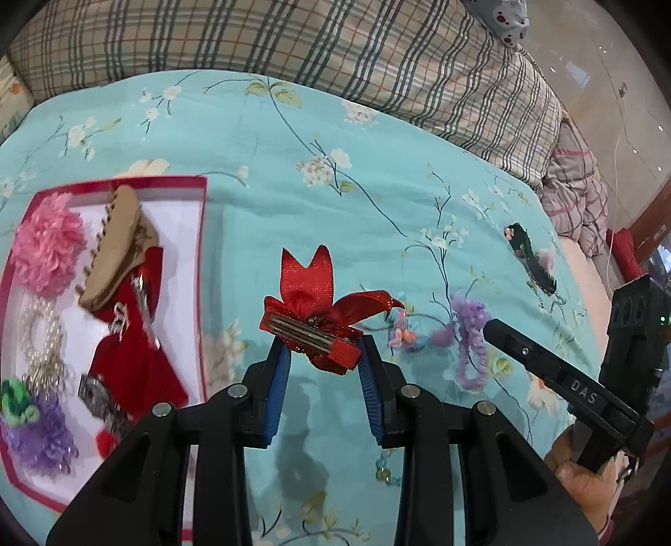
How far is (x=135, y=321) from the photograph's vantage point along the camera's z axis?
0.140 metres

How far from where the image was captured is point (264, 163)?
25.9 centimetres

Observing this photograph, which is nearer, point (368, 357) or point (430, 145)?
point (368, 357)

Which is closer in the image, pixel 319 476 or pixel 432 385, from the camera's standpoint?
pixel 319 476

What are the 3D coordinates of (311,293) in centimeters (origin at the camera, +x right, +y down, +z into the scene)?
(-0.5, 0.8, 11.4)

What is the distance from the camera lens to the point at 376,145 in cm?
32.9

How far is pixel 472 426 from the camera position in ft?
0.198

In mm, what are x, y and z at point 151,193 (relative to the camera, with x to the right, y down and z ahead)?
(-163, -77, 198)

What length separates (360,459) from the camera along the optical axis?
0.543ft

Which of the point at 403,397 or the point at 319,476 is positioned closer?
the point at 403,397

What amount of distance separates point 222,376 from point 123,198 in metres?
0.171

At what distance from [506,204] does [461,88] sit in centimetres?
24.9

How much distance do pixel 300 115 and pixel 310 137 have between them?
3.7cm

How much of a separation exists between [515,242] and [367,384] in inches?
15.92

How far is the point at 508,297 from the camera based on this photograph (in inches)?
11.19

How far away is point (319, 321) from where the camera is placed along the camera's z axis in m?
0.111

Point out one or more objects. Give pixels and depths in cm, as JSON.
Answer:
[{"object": "red bow clip", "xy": [319, 318], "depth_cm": 11.1}, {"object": "red tray", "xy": [178, 280], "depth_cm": 18.4}, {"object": "turquoise floral bedcover", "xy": [378, 198], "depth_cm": 30.3}]

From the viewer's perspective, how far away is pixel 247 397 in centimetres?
7.5
